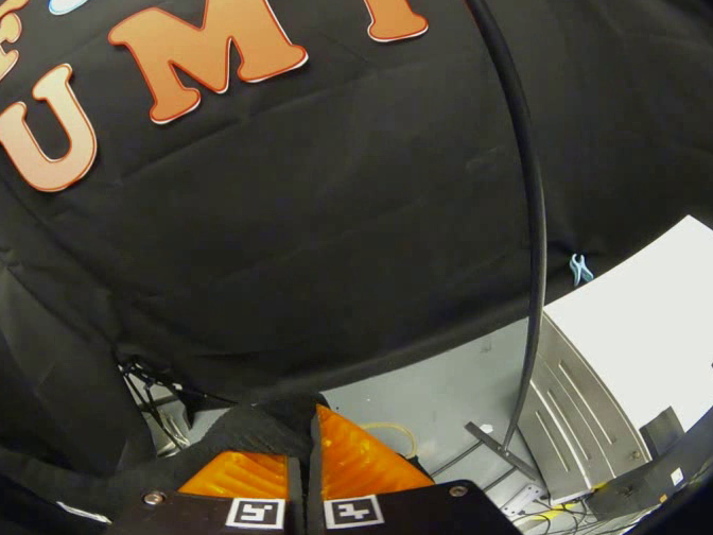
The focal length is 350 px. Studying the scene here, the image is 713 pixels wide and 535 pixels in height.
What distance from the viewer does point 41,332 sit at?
0.606 metres

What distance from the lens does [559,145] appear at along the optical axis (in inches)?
34.11

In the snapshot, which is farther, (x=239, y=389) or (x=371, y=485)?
(x=239, y=389)

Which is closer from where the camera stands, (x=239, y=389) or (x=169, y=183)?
(x=169, y=183)

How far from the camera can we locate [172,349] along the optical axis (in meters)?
0.947

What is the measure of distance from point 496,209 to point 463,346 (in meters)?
0.603

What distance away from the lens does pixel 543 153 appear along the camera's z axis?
871 millimetres

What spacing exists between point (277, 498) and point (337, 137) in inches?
30.70

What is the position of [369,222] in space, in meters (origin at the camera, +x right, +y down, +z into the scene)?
(0.036, -0.130, 0.868)

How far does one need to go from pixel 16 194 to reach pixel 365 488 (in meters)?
1.042

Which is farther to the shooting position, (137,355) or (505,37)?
(137,355)

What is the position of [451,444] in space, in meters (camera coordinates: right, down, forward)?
(0.330, 0.636, 0.921)

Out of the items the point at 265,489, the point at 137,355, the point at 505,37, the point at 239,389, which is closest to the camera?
the point at 265,489

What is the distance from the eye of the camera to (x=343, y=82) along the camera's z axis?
2.187ft

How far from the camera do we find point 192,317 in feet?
2.948

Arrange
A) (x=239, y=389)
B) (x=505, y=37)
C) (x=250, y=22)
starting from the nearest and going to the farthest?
1. (x=250, y=22)
2. (x=505, y=37)
3. (x=239, y=389)

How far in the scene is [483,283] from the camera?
1.084 m

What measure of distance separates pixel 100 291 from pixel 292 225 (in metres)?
0.621

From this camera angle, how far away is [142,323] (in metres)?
0.877

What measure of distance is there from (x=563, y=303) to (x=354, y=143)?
597 millimetres

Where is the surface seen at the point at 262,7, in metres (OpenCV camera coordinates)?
(-0.175, -0.656, 0.521)

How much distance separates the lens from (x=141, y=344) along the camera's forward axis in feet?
3.005

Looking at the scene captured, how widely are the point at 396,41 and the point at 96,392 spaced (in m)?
1.411
